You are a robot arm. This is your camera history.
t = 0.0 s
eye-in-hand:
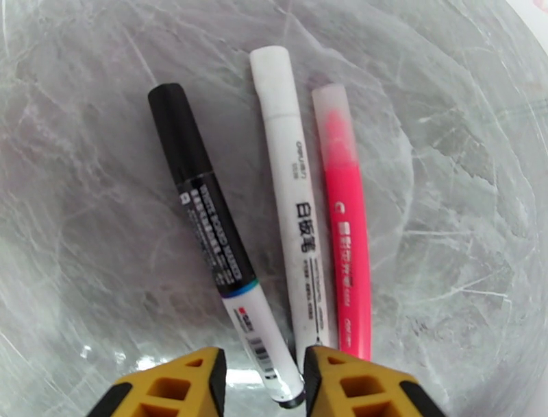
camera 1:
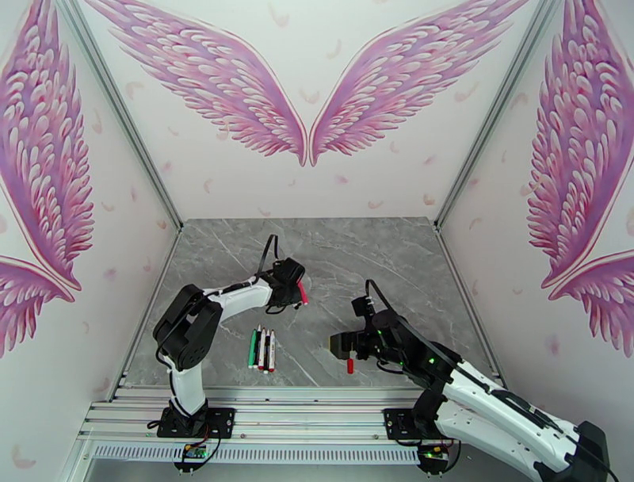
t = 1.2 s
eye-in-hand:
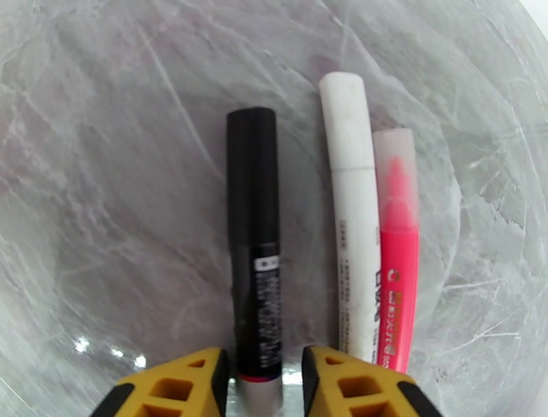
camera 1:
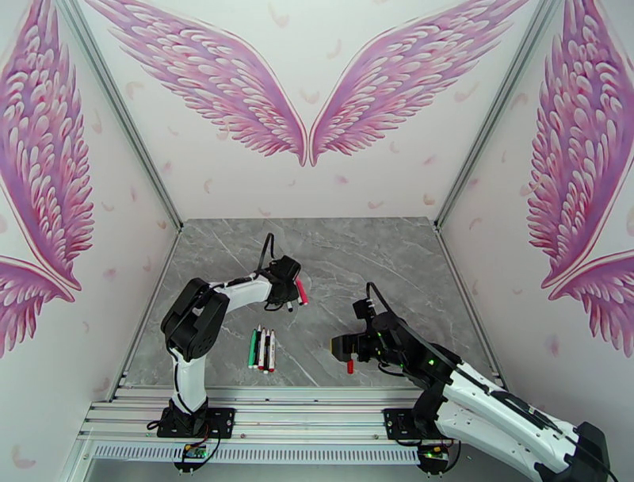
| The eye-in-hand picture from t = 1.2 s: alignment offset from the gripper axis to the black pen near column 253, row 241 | left 6 mm / up 43 mm |
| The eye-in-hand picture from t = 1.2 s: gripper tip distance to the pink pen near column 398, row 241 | 59 mm |
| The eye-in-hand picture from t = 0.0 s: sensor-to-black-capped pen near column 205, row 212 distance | 97 mm |
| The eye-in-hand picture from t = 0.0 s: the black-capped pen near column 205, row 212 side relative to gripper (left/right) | left |
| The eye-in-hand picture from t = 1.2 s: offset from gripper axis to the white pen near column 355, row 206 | right 24 mm / up 48 mm |
